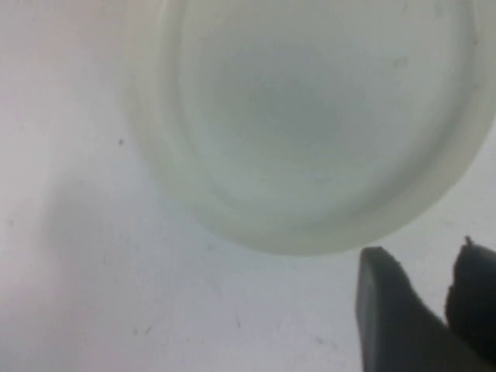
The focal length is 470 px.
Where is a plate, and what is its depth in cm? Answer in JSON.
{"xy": [310, 117], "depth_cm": 23.3}
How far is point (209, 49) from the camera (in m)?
0.259
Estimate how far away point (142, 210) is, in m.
0.300
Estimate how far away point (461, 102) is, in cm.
19.8
